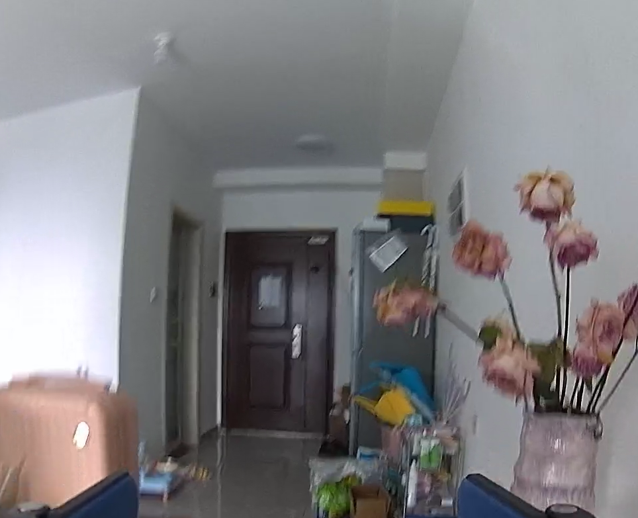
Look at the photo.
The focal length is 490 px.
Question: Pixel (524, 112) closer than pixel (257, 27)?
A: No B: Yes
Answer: B

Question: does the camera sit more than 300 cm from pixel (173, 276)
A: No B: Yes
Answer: B

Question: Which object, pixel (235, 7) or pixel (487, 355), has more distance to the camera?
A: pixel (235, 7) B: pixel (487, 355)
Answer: A

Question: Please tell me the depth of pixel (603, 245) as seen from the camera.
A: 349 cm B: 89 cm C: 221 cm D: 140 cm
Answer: B

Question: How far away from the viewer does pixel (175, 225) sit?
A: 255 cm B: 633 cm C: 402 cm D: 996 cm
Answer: C

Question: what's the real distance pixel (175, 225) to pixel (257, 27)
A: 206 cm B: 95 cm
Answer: A

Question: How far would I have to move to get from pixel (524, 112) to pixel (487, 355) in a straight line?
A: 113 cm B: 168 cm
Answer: A

